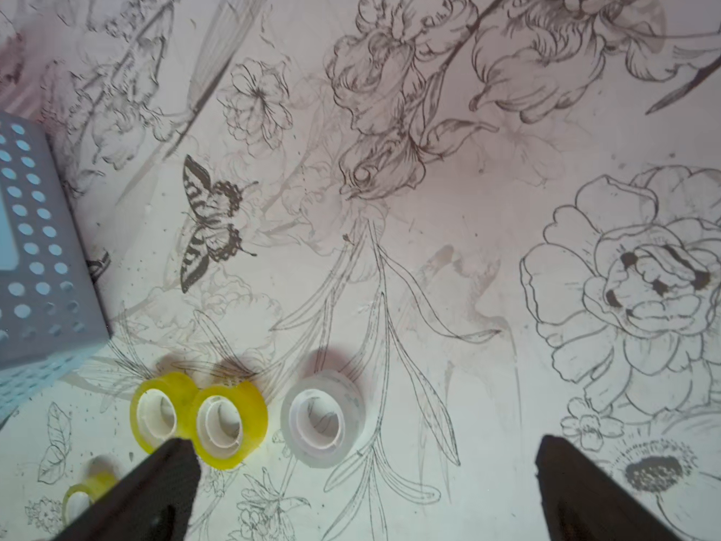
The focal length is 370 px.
1. Suppose the tape roll at column 321, row 414 leans over sideways onto the yellow roll at column 163, row 400. Which side of the tape roll at column 321, row 414 should be propped, right or left, camera's view?
left
2. With a horizontal ruler's zero at the left edge of the photo, which has the smaller reading, the yellow roll at column 163, row 400 or the tape roll at column 321, row 414?
the yellow roll
